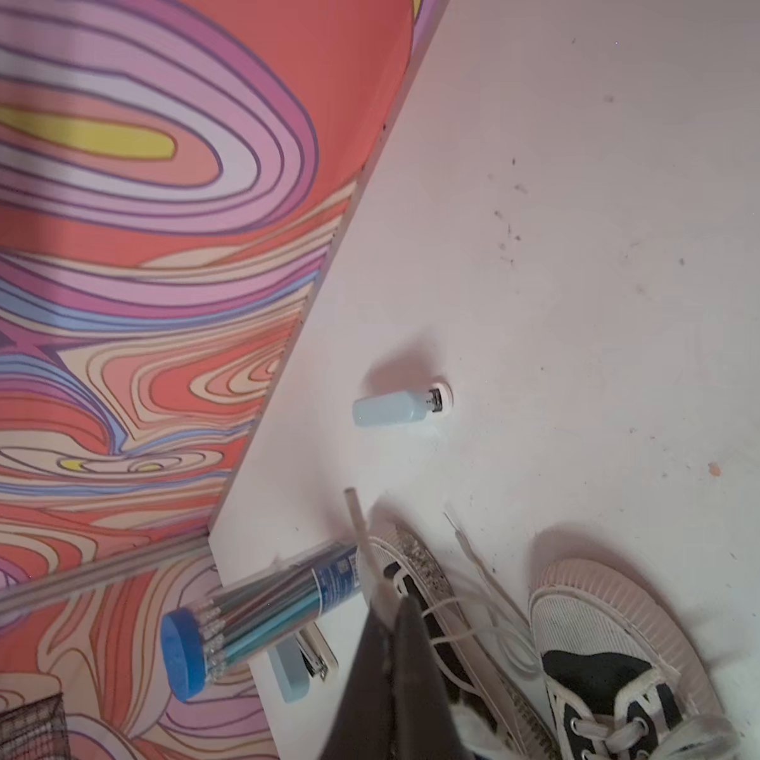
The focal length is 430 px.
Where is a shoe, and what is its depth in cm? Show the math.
Position in the image: (628, 684)
Endpoints: (545, 683), (693, 649)
Span in the image = √((693 − 545)² + (683 − 649)²) = 152 px
Physical span ≈ 9.8 cm
Depth = focal length × physical span / span in the image = 430 × 9.8 / 152 = 27.7 cm
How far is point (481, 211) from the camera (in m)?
0.360
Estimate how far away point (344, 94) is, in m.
0.417
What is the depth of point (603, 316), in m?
0.295
